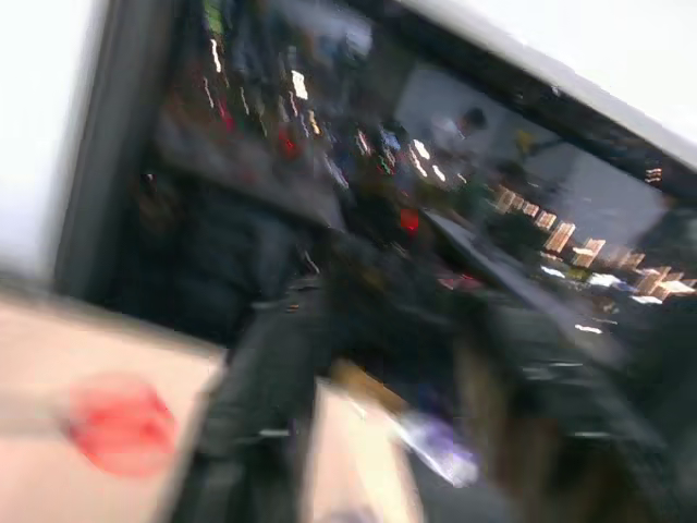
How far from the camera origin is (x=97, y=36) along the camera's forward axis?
588 mm

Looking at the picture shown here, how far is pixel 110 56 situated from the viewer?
0.60 metres

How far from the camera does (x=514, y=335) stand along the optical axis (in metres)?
0.07

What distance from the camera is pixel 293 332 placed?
0.08 metres

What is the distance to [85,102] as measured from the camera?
2.036 ft

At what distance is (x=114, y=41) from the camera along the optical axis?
598 mm

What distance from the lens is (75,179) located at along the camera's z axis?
0.66 metres

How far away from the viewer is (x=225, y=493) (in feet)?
0.19
